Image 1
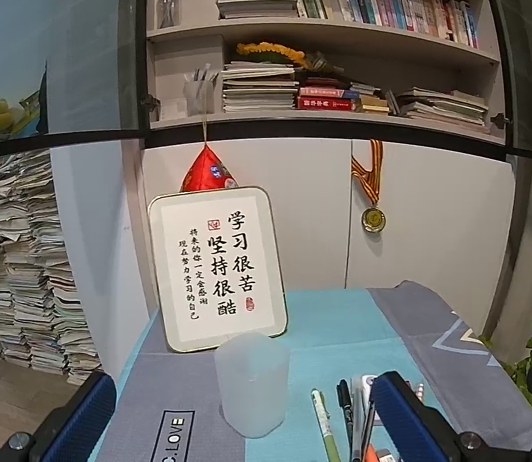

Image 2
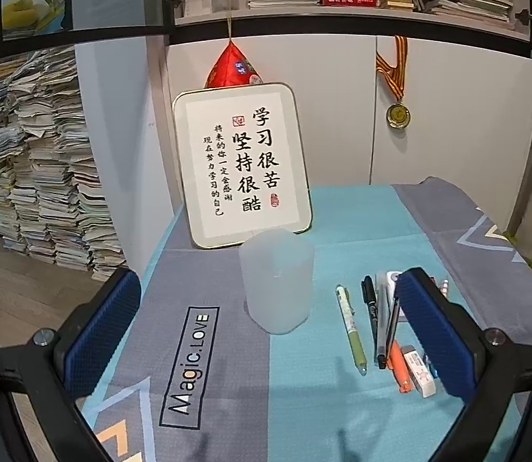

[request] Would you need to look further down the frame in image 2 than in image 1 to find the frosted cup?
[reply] no
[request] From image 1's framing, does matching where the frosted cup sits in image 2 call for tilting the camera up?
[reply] no
